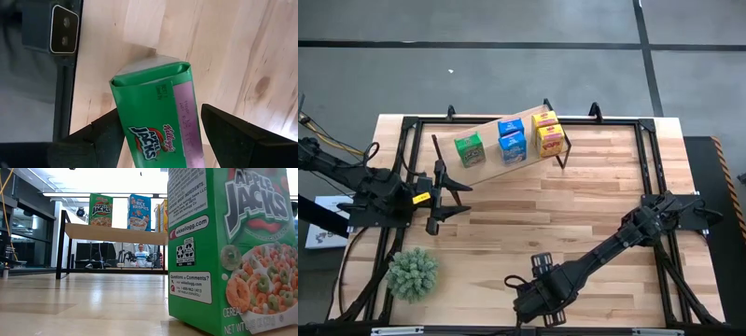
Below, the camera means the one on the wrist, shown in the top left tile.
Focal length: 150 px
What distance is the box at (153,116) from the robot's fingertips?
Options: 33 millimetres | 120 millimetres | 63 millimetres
33 millimetres
